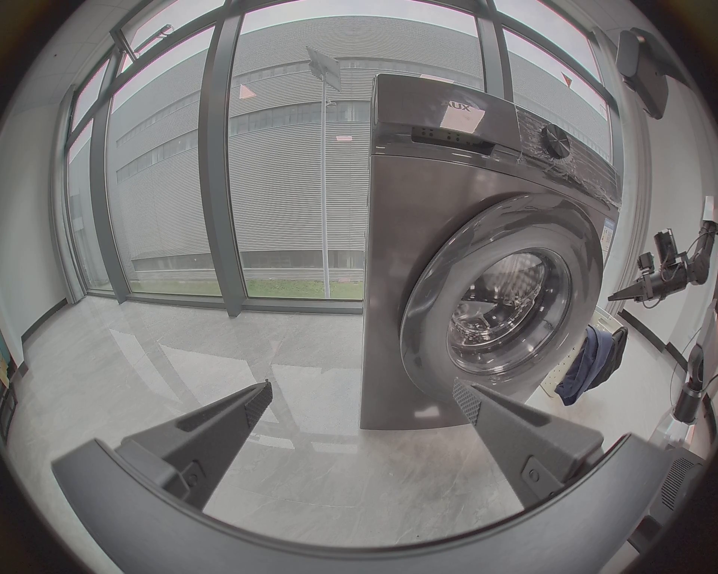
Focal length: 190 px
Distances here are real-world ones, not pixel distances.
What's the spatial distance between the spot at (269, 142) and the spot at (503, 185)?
1.069 metres.
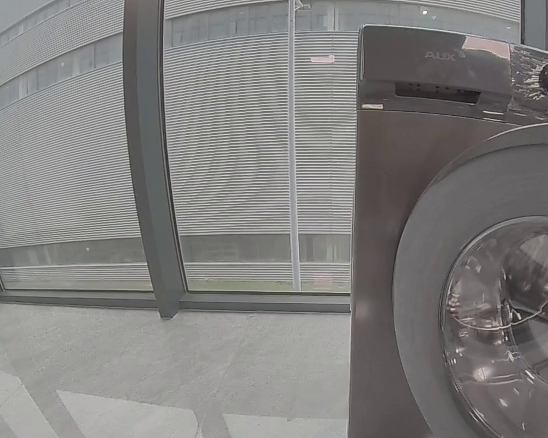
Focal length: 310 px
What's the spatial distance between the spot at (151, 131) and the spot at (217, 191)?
0.355 metres.
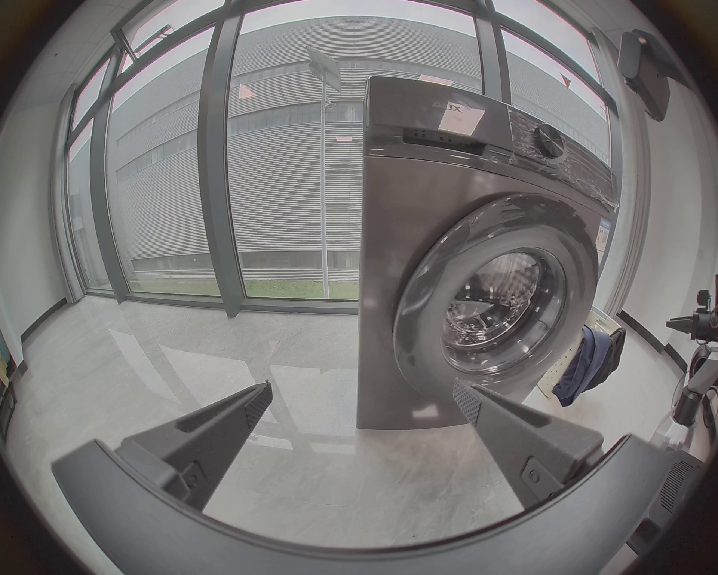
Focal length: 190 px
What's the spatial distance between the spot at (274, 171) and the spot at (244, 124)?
0.340 metres.
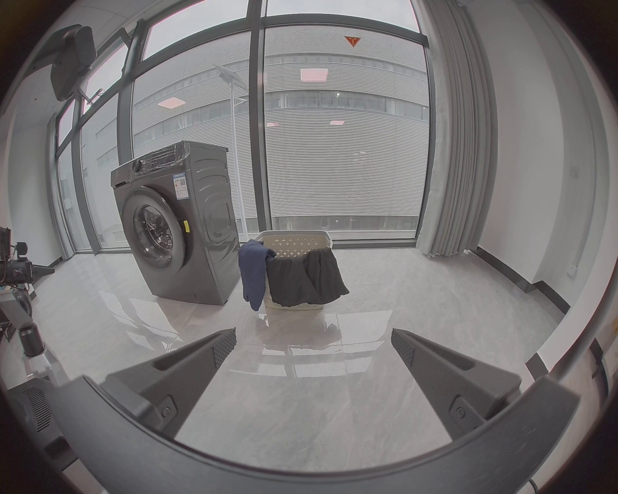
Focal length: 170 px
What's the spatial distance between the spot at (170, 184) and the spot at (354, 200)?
1.295 metres.
